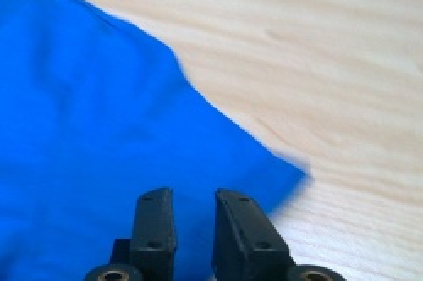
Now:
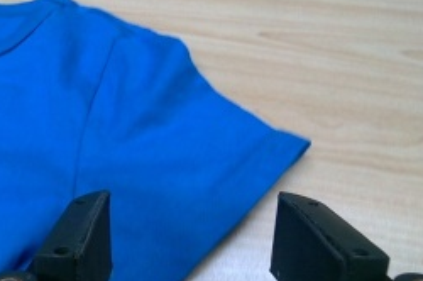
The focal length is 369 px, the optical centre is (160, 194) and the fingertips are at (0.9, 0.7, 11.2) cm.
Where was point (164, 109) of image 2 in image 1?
[149, 121]
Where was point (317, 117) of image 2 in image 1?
[323, 133]
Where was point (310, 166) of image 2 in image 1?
[312, 188]
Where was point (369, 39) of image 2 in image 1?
[384, 51]
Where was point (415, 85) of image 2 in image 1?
out of view
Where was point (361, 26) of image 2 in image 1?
[376, 35]
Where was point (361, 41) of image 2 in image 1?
[375, 52]
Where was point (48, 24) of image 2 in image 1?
[18, 12]
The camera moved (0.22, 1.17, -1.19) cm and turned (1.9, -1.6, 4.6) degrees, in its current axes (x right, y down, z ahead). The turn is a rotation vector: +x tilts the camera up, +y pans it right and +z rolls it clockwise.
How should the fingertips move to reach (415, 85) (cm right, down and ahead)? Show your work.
Match in image 1: out of view, so can't triangulate
Depth ~ 18.1 cm
Right of the camera ~ 12.7 cm
Down from the camera ~ -5.4 cm
Offset = (right, down, depth) - fingertips = (12.7, -5.4, 18.1) - (0.9, 0.7, 11.2) = (11.8, -6.1, 6.9) cm
Would closing now pinch that exact spot? no
